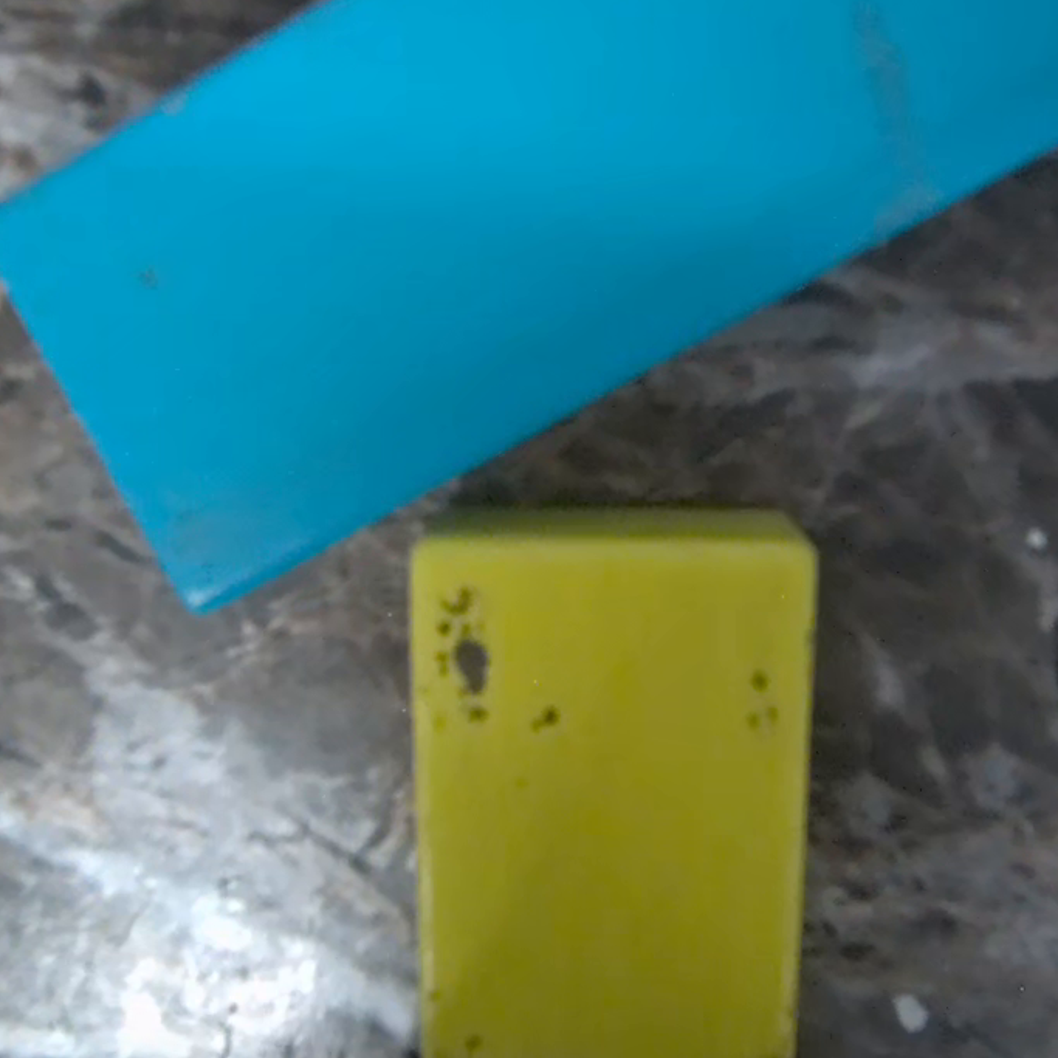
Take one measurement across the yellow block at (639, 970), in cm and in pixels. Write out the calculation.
Actual size ≈ 2.7 cm
Edge pixels: (423, 970), (796, 970)
Apparent size = 796 − 423 = 373 px
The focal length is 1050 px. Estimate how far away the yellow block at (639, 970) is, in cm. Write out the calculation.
Depth = focal length × actual size ÷ apparent size = 1050 × 2.7 ÷ 373 = 7.6 cm
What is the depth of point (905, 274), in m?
0.08
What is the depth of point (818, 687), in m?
0.09
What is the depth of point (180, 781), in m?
0.09
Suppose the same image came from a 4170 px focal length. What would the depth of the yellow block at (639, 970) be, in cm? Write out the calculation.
Depth = focal length × actual size ÷ apparent size = 4170 × 2.7 ÷ 373 = 30.2 cm
